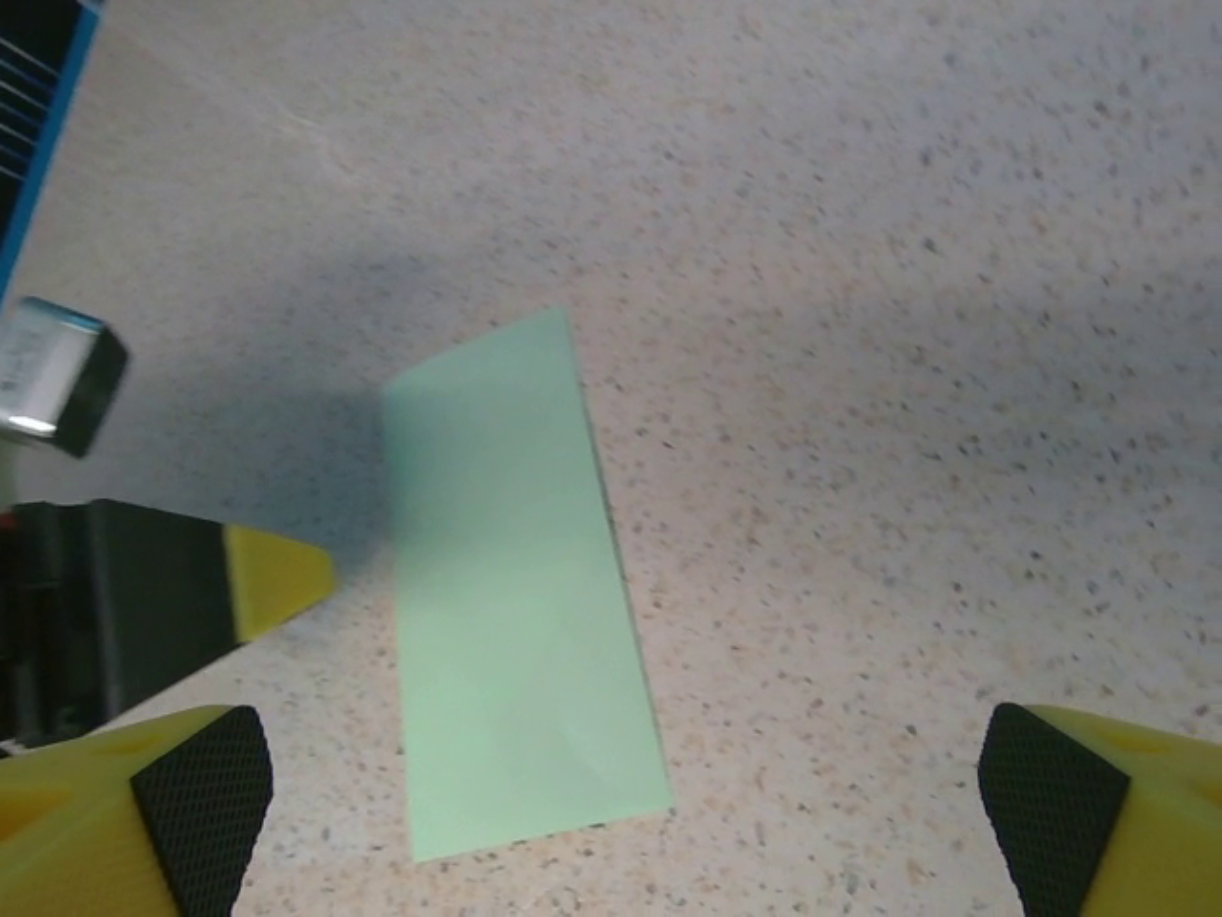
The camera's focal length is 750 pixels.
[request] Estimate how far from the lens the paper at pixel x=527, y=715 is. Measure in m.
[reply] 0.261
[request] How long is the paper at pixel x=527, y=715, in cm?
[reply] 19.6
